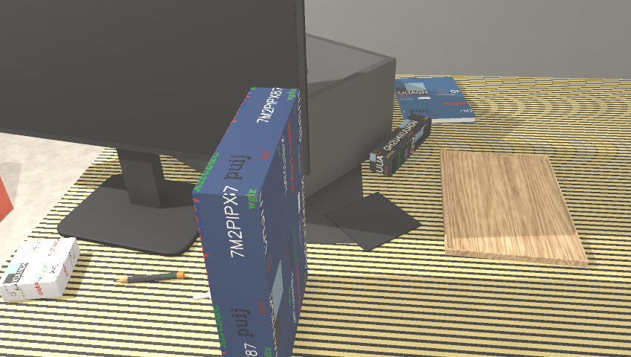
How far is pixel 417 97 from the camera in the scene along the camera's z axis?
114.5 centimetres

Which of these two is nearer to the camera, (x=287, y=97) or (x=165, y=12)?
(x=287, y=97)

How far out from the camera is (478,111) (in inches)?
43.68

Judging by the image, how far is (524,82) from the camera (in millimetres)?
1231

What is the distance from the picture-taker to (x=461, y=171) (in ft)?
3.003

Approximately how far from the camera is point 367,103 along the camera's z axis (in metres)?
0.897

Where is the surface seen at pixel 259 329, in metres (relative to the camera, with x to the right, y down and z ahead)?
(-0.051, 0.138, 0.485)

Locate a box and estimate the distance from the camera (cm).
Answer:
(39, 269), 69.6 cm

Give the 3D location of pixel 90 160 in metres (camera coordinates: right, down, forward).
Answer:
(-1.112, -0.090, 2.621)

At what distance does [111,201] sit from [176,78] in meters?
0.282

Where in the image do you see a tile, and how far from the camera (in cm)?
[373,221], 80.6 cm

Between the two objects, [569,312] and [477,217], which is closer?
[569,312]

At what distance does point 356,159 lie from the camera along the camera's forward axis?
0.935 metres

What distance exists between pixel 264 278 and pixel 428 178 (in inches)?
20.55

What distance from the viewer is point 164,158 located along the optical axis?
3.217ft

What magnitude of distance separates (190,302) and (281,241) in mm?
238

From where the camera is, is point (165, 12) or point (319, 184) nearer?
point (165, 12)

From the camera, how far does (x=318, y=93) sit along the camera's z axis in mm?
798

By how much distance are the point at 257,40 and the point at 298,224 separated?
219 mm
